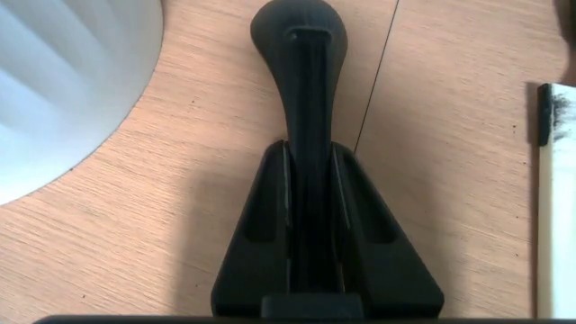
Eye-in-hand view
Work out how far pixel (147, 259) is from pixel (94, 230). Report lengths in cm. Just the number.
3.0

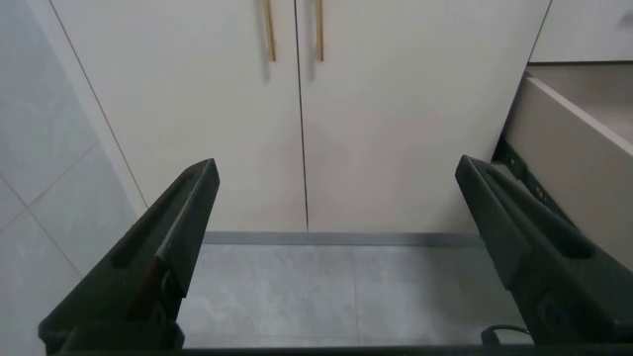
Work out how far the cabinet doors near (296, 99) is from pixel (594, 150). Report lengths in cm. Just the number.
48.2

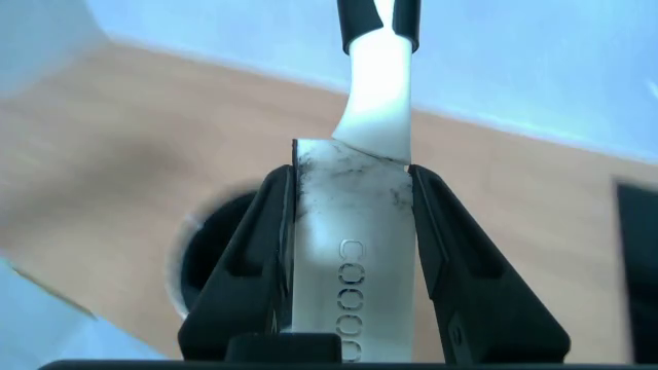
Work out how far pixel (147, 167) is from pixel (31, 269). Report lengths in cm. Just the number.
25.4

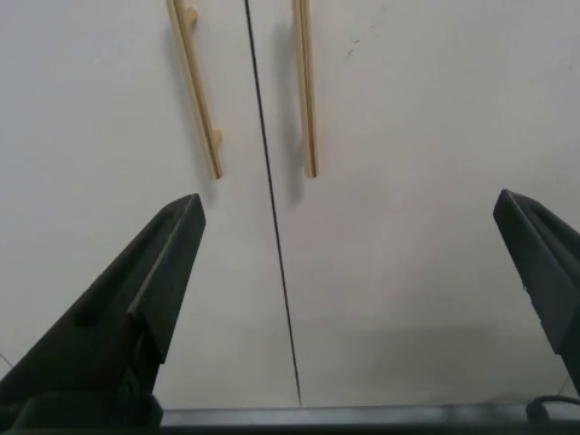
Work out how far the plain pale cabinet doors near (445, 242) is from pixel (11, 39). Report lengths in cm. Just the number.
40.0

